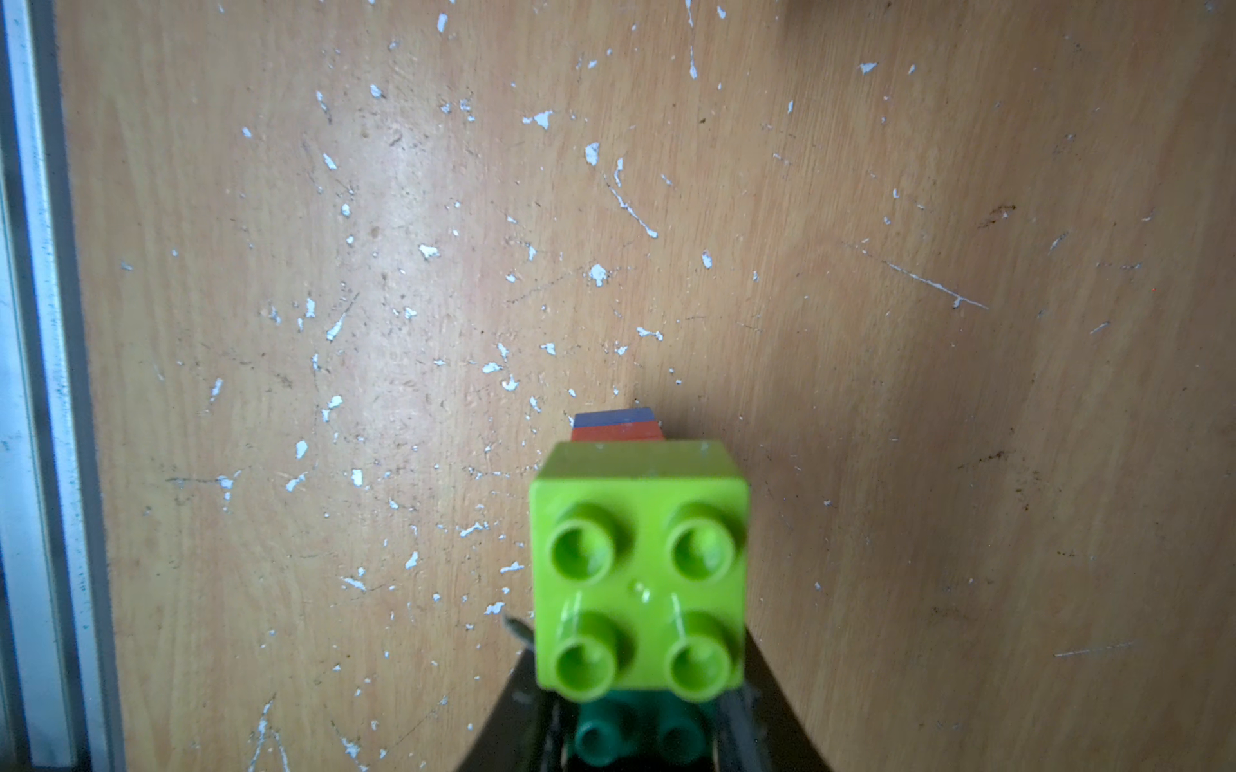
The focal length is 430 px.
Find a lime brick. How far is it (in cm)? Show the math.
Pixel: (641, 510)
Opposite edges: (533, 571), (745, 571)
Size in pixels = 745 - 533 = 212 px
True size ≈ 3.1 cm
Distance from the camera = focal length × true size / size in pixels = 430 × 3.1 / 212 = 6.3 cm
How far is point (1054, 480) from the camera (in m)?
0.235
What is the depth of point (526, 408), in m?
0.216
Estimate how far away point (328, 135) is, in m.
0.191
